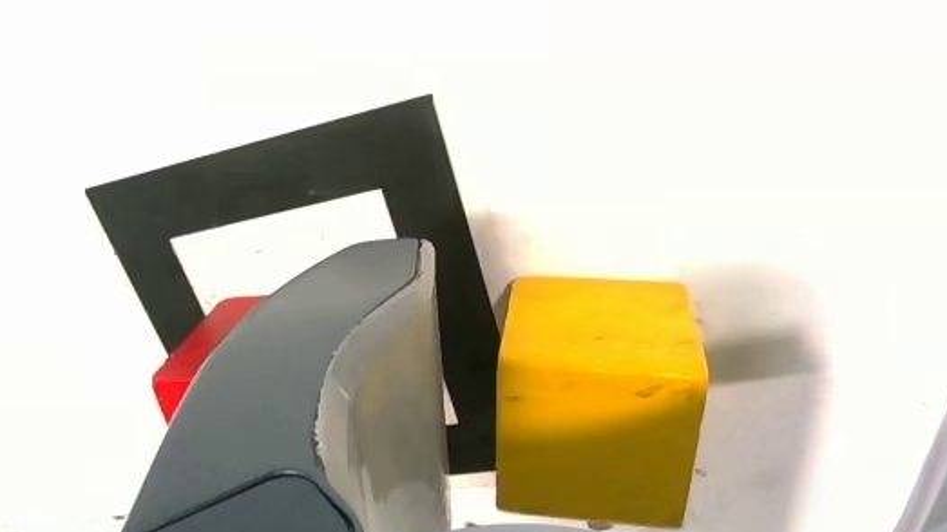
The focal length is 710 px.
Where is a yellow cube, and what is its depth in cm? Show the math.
Position in the image: (600, 397)
Edges: (496, 399), (704, 404)
Size in pixels = √((704 − 496)² + (404 − 399)²) = 208 px
Actual size ≈ 4.0 cm
Depth = focal length × actual size / size in pixels = 710 × 4.0 / 208 = 13.7 cm
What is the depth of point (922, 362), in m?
0.16
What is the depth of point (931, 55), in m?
0.13
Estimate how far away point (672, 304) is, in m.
0.15
